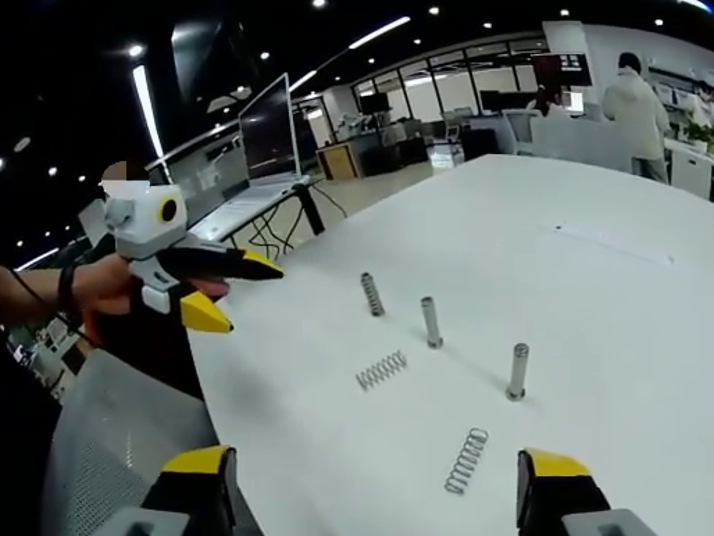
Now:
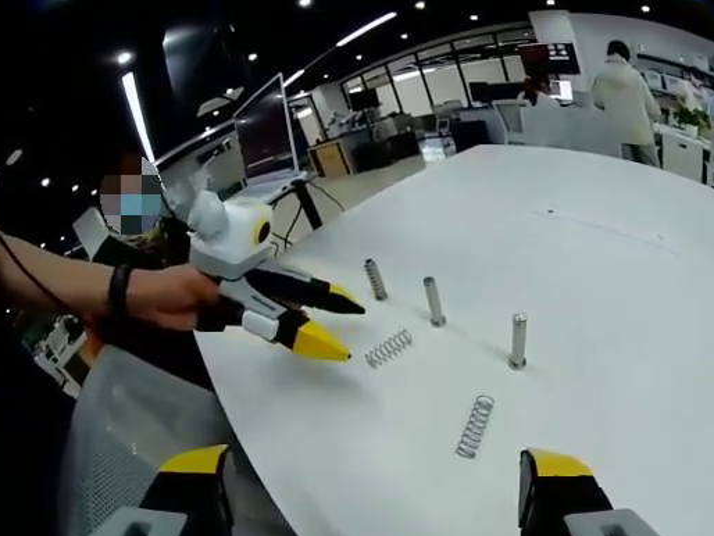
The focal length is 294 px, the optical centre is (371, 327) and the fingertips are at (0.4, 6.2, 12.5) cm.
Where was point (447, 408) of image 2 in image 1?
[440, 436]
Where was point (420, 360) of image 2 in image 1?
[414, 383]
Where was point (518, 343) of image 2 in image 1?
[518, 374]
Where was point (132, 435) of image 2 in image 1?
[118, 443]
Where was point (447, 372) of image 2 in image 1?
[442, 399]
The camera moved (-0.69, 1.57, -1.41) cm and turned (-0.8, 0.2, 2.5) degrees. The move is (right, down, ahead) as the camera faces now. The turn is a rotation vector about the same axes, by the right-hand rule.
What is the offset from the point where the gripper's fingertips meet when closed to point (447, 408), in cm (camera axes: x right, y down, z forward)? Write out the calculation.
Match in image 1: (440, 436)
Lens distortion: too large to triangulate
Depth: about 24.3 cm
Right of the camera: about 6.6 cm
Down from the camera: about 7.1 cm
Offset = (right, down, depth) - fingertips = (6.6, 7.1, 24.3) - (0.4, 6.2, 12.5) = (6.2, 0.9, 11.8) cm
Between the fingers? no
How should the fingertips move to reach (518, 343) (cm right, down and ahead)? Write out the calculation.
Match in image 1: (518, 374)
Lens distortion: too large to triangulate
Depth: about 22.7 cm
Right of the camera: about 12.5 cm
Down from the camera: about 1.4 cm
Offset = (right, down, depth) - fingertips = (12.5, 1.4, 22.7) - (0.4, 6.2, 12.5) = (12.1, -4.8, 10.2) cm
Between the fingers? no
